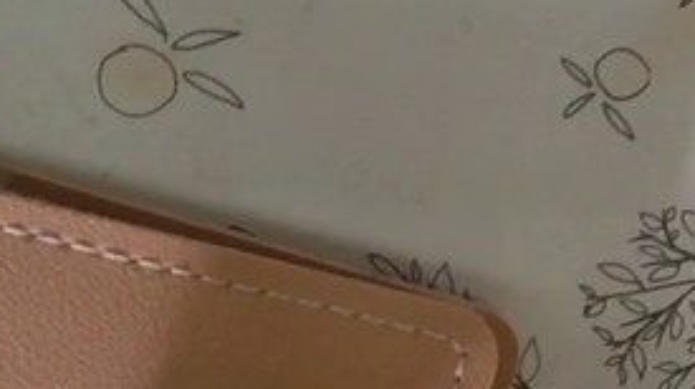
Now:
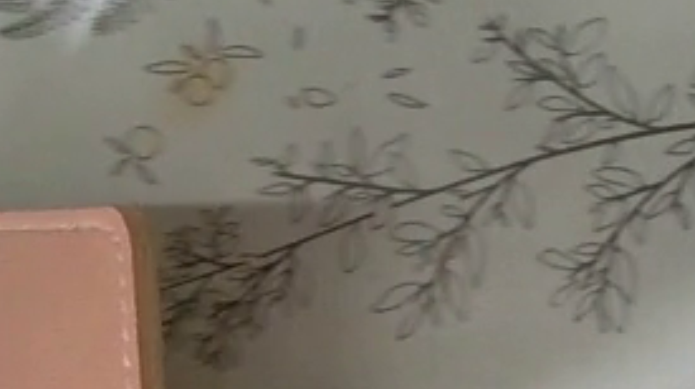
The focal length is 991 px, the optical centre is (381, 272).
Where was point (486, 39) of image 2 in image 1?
out of view
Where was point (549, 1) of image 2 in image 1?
out of view
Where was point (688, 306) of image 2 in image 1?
out of view
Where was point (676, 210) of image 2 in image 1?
out of view
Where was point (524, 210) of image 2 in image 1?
out of view
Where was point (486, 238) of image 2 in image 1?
out of view
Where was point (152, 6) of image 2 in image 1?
out of view
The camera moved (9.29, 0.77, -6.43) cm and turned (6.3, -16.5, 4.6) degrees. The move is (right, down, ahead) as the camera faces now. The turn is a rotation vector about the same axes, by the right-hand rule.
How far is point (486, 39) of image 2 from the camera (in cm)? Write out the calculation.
Match in image 1: out of view, so can't triangulate
Depth by eye: about 14.4 cm
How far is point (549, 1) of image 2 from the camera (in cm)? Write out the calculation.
Match in image 1: out of view, so can't triangulate
Depth by eye: about 14.1 cm
